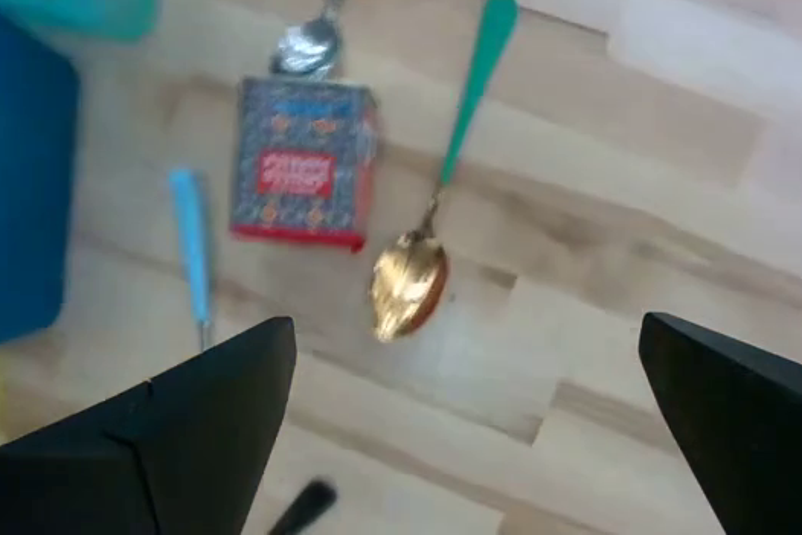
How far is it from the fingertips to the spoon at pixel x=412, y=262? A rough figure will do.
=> around 16 cm
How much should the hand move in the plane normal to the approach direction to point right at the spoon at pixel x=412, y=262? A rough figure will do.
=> 2 cm left; 4 cm down
